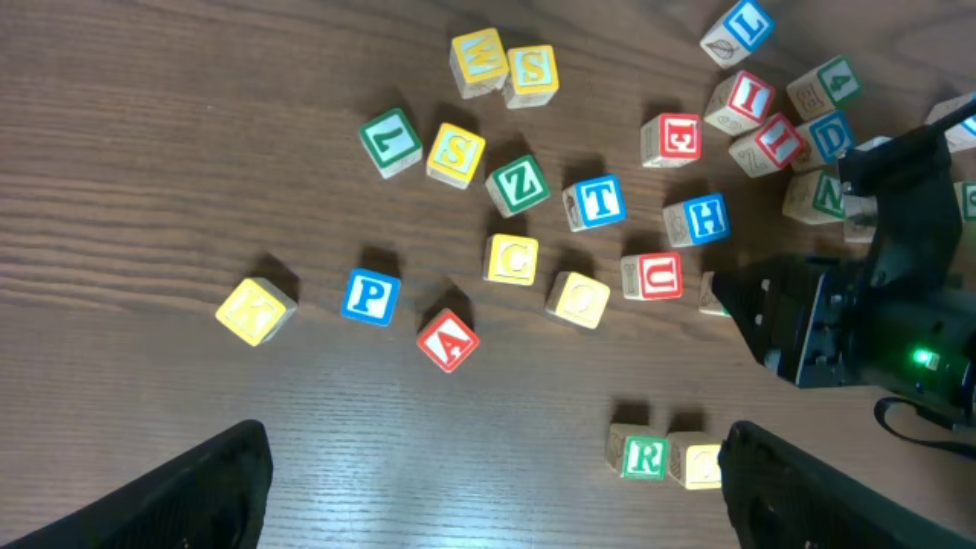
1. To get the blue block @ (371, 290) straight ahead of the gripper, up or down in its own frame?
It's down in the gripper's frame.
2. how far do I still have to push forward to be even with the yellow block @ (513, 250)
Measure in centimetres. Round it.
Approximately 22 centimetres.
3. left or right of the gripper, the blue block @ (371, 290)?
Left.
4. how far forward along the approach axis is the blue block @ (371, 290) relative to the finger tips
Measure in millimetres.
I'd say 200 millimetres.
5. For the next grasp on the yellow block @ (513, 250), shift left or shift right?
I'm going with right.
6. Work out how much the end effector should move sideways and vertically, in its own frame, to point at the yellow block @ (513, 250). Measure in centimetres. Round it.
Shift 1 centimetre right and 5 centimetres down.
